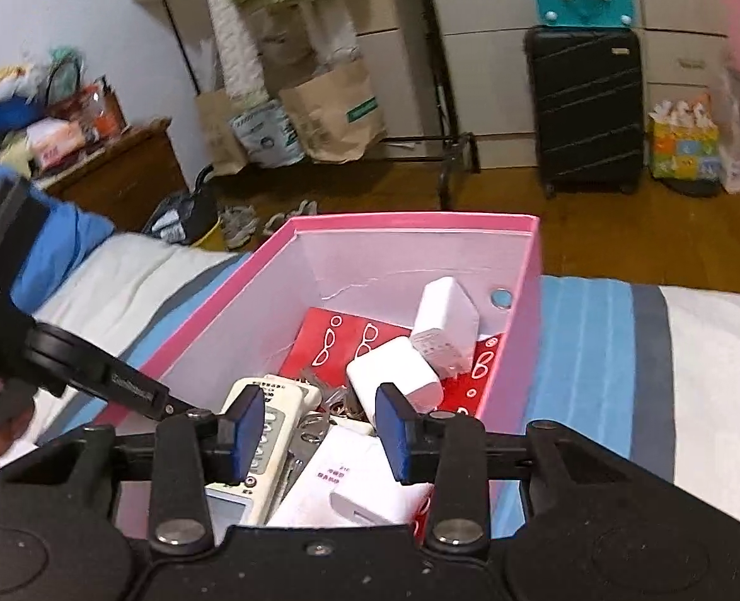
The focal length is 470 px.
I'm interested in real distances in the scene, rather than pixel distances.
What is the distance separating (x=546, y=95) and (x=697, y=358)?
3.778 feet

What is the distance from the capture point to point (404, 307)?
1.275 ft

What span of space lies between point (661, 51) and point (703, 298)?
1.32 metres

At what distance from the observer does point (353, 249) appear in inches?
14.94

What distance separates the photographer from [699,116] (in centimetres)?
117.9

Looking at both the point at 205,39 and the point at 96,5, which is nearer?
the point at 96,5

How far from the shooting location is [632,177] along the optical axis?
1287 millimetres

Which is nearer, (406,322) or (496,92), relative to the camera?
(406,322)

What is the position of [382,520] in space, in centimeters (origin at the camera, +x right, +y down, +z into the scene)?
(0.8, 10.8, 21.5)

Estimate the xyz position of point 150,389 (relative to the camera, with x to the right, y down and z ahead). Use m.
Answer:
(-0.111, 0.046, 0.219)

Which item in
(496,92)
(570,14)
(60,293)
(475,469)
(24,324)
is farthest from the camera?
(496,92)

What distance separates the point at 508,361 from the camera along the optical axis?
0.738 feet

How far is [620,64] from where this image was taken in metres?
1.07

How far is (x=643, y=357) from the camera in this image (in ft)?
1.03

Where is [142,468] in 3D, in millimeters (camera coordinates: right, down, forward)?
(-45, 35, 83)

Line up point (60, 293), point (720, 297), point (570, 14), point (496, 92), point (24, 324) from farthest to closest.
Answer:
point (496, 92) → point (570, 14) → point (60, 293) → point (720, 297) → point (24, 324)

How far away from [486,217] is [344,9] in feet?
4.75

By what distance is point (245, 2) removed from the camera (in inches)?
42.95

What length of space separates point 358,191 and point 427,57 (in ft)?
1.94

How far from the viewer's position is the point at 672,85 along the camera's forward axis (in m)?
1.21

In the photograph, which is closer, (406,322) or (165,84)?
(406,322)

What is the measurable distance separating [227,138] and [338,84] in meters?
0.48

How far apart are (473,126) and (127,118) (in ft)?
3.99
